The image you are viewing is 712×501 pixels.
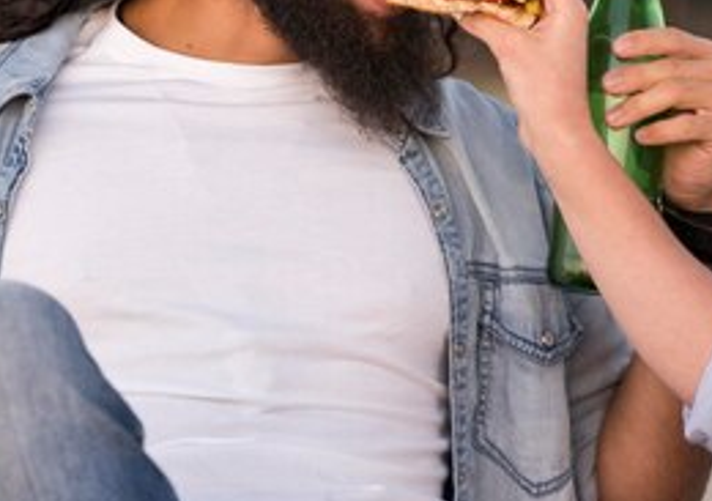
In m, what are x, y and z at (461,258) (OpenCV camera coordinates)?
(0.14, 0.01, 3.00)

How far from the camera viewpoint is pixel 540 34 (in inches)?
103

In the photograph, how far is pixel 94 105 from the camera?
3.14 meters

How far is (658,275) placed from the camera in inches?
98.5

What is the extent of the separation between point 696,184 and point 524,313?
0.35m

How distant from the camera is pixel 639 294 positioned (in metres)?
2.51

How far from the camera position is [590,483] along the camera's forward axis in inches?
121

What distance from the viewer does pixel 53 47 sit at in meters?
3.15

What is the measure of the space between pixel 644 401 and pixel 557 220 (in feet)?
0.91

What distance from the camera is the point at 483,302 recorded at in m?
2.99

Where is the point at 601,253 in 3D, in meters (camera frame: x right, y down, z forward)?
(0.27, 0.00, 2.51)

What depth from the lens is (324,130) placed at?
3.10 meters

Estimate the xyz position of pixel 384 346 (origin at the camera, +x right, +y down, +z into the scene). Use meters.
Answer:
(0.04, 0.12, 2.93)

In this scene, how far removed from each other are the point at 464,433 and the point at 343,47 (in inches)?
21.5

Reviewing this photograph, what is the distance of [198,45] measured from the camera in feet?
10.5
